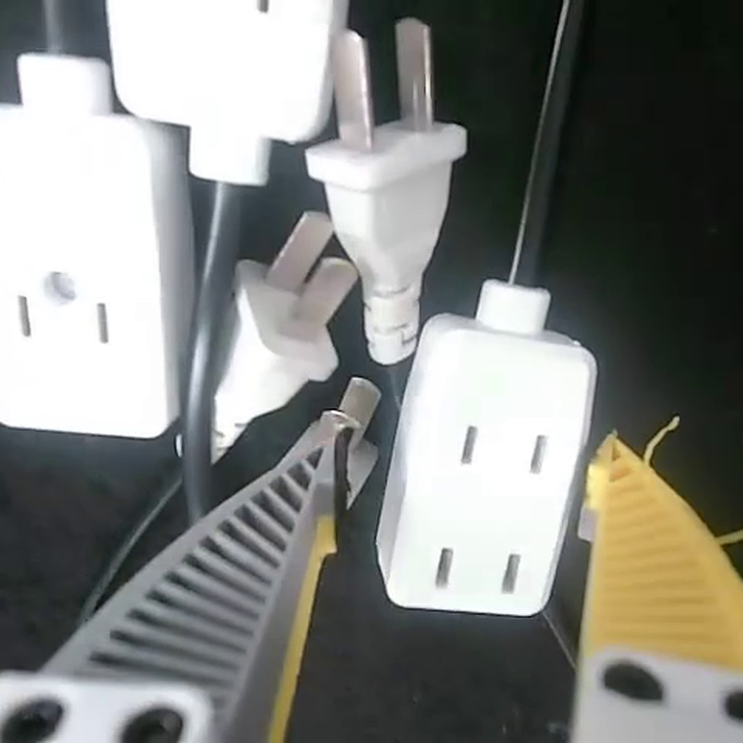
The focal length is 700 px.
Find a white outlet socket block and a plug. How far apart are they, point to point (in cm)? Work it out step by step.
White outlet socket block: pixel (71, 189), depth ~ 9.2 cm
Plug: pixel (386, 174), depth ~ 9.6 cm
Difference in the image plane ~ 4.1 cm
Depth difference = 9.6 - 9.2 = 0.4 cm
Distance = sqrt(difference in the image plane**2 + depth difference**2) = sqrt(4.1**2 + 0.4**2) = 4.1 cm
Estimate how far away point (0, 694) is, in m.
0.069
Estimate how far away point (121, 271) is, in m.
0.098
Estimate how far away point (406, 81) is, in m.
0.097
